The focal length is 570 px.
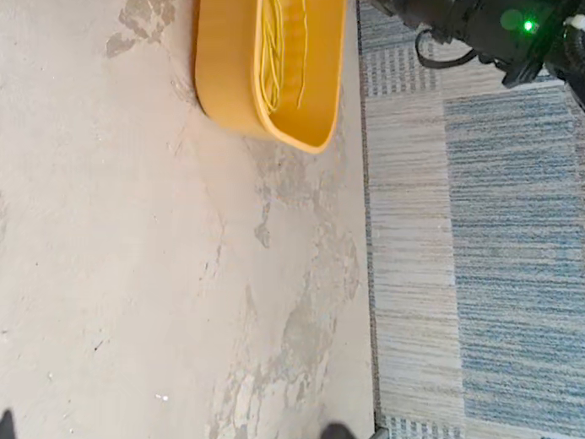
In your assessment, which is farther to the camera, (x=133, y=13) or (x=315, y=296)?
(x=315, y=296)

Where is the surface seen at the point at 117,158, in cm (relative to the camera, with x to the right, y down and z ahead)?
(-11.9, -3.8, 36.6)

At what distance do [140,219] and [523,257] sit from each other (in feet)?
1.935

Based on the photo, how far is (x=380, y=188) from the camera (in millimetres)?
904

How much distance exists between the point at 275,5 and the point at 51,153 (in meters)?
0.320

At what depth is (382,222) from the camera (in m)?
0.903

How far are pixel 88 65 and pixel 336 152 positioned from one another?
44.2 centimetres

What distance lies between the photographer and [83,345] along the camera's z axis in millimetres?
340

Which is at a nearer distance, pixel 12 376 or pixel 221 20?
pixel 12 376

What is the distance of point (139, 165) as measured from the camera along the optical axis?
0.388 meters

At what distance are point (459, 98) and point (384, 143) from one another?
4.68 inches

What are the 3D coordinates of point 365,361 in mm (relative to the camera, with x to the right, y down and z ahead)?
(85, 169, 819)

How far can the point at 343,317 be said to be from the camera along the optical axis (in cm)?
74.4

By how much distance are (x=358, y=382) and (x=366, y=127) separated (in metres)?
0.351

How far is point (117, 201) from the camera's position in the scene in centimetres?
36.7

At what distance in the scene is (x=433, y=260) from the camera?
0.874 m

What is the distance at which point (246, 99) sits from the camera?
43.8cm

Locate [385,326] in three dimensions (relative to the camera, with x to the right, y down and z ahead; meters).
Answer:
(0.122, 0.138, 0.901)

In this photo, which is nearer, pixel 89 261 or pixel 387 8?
pixel 89 261

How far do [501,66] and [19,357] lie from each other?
418mm

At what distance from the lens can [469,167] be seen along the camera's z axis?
2.802 ft

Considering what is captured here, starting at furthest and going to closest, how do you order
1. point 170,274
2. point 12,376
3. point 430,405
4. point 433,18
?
1. point 430,405
2. point 433,18
3. point 170,274
4. point 12,376

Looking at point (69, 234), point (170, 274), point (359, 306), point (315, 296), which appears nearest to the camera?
point (69, 234)
